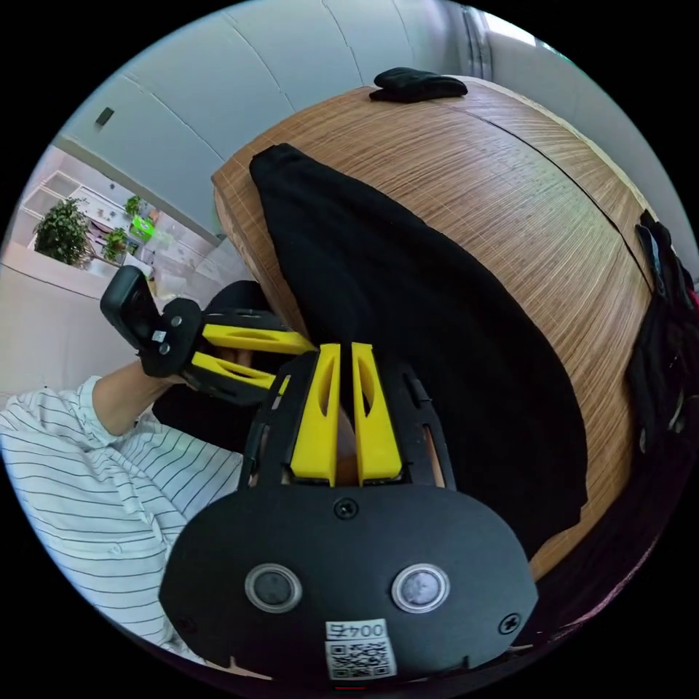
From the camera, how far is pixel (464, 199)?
0.30 m.
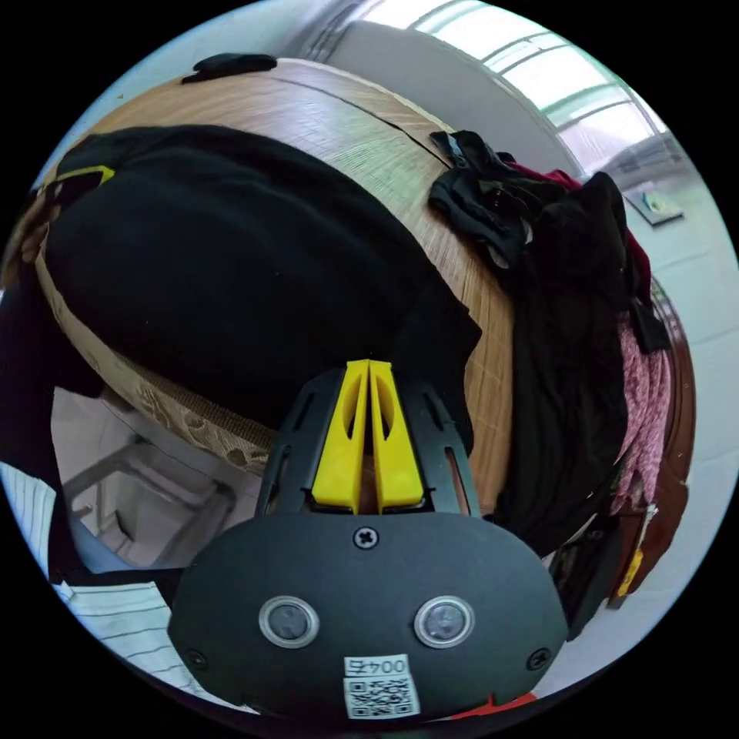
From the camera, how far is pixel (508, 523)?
0.27 m.
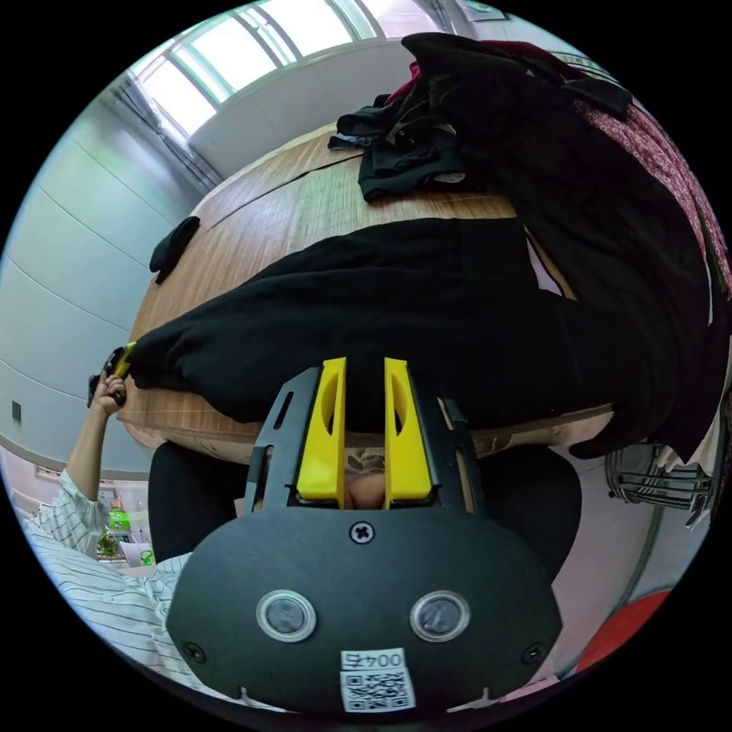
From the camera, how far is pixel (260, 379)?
0.28 m.
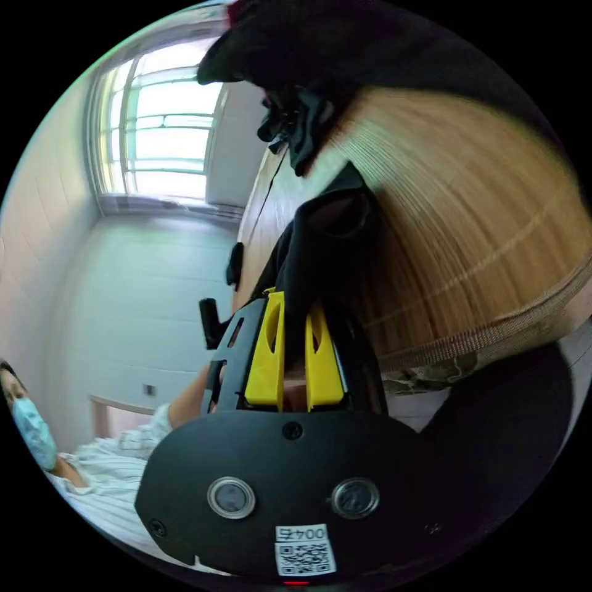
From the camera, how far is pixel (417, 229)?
0.13 m.
